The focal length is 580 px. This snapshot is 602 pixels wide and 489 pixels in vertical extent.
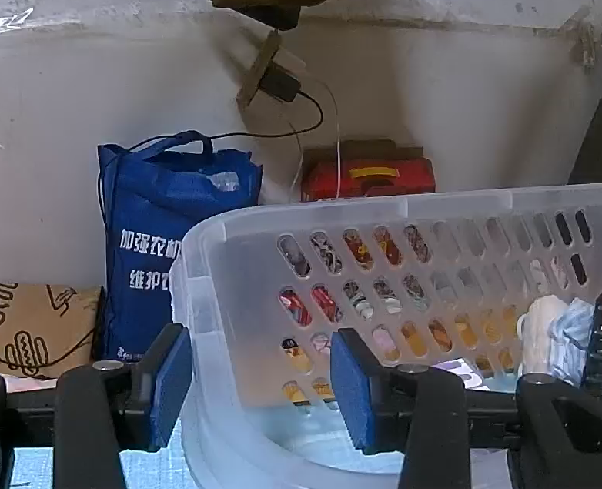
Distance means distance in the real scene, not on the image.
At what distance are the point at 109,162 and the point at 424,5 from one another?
640 mm

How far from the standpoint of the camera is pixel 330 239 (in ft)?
0.88

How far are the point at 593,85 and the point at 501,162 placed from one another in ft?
1.07

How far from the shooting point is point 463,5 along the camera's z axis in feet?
3.35

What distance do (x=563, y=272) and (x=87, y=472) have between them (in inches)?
11.66

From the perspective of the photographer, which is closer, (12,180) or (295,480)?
(295,480)

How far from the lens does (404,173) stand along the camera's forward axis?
1065 mm

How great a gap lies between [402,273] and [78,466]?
227mm

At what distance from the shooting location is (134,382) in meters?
0.10

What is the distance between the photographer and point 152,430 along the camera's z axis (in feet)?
0.31

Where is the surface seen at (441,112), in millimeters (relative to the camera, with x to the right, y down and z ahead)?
(278, -256, 1083)

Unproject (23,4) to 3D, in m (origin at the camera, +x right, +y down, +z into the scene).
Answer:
(-0.432, -0.375, 0.766)

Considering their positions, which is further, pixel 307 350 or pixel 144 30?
pixel 144 30

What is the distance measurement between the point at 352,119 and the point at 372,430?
0.97 m

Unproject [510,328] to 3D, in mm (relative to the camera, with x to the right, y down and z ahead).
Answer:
(115, 46, 298)

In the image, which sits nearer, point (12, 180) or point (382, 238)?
point (382, 238)

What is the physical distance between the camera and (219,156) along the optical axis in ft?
3.00

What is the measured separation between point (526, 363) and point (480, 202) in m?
0.09

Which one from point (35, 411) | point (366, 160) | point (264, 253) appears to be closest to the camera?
point (35, 411)

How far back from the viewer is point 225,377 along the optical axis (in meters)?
0.14

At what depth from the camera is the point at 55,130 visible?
849 millimetres

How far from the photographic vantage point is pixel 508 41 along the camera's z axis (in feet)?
3.54

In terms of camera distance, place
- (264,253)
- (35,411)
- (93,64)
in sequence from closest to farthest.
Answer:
(35,411) < (264,253) < (93,64)
